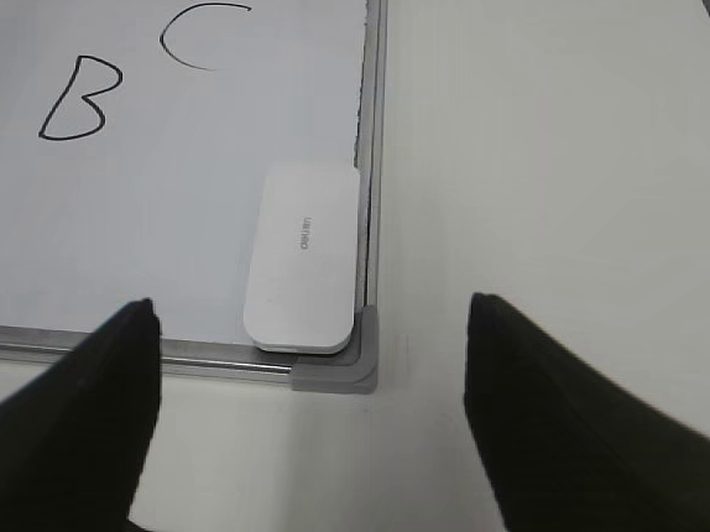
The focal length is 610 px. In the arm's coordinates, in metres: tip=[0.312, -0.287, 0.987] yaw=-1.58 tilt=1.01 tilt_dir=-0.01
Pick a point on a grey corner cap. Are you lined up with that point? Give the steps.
Grey corner cap: pixel (346, 369)
Where the gripper would land if lowered straight down: (304, 501)
Offset right in the picture ~ 0.023 m
Offset up in the picture ~ 0.062 m
Picture right, in the arm's axes = (cos(yaw), sin(yaw)) = (cos(-1.58), sin(-1.58)) = (-0.009, -1.000)
Picture up, in the arm's axes = (-sin(yaw), cos(yaw)) = (1.000, -0.009)
Move = offset right * picture right + offset up * picture up = 0.023 * (-0.009, -1.000) + 0.062 * (1.000, -0.009) = (0.062, -0.024) m
Goal = tip + move = (0.312, -0.287) + (0.062, -0.024) = (0.374, -0.311) m
Distance to move = sqrt(0.062**2 + (-0.024)**2) = 0.066 m
Lined up (within 0.02 m)? 0.066 >= 0.02, so no
